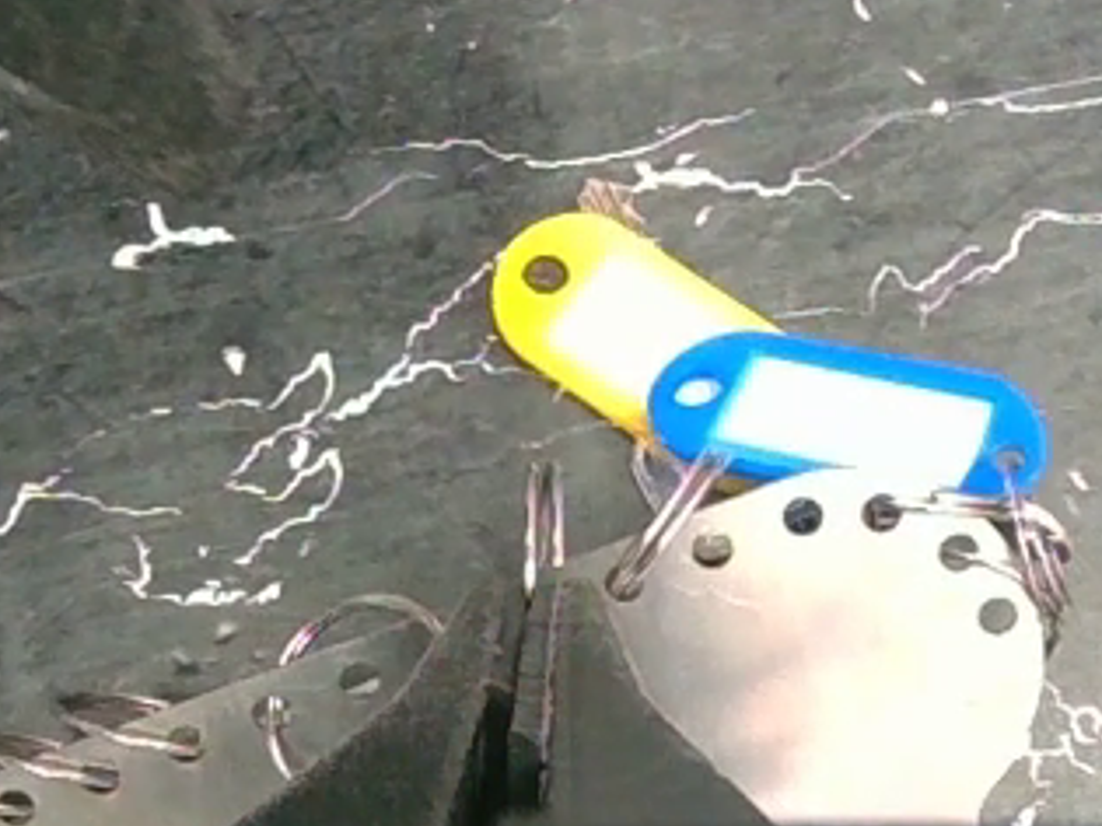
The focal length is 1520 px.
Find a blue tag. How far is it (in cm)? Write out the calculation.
Pixel: (785, 400)
Edges: (653, 397), (1043, 427)
Size in the image = sqrt((1043 - 653)^2 + (427 - 397)^2) = 391 px
Physical size: about 4.6 cm
Depth = focal length * physical size / size in the image = 1520 * 4.6 / 391 = 17.9 cm
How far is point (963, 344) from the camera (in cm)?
20.1
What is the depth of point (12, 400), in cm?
20.1
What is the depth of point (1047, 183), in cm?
20.6
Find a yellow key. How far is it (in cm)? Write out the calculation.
Pixel: (610, 309)
Edges: (567, 391), (662, 253)
Size in the image = sqrt((662 - 567)^2 + (391 - 253)^2) = 168 px
Physical size: about 2.2 cm
Depth = focal length * physical size / size in the image = 1520 * 2.2 / 168 = 19.9 cm
